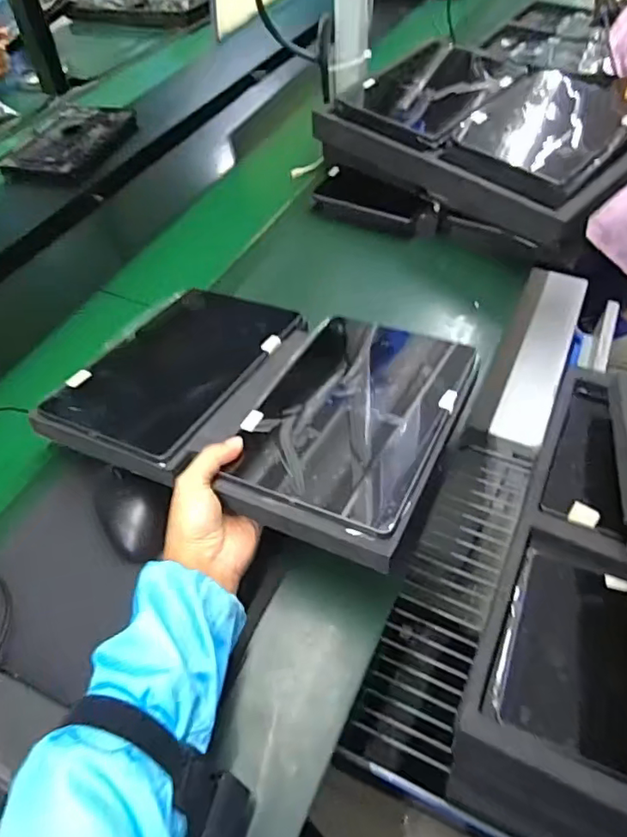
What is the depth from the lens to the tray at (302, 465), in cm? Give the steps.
Edges: (38, 404), (398, 549)
Real size across the view ≈ 39.2 cm
Size in the image = √((398 − 38)² + (549 − 404)²) = 388 px
Focal length ≈ 560 px
Depth = focal length × real size / size in the image = 560 × 39.2 / 388 = 56.6 cm
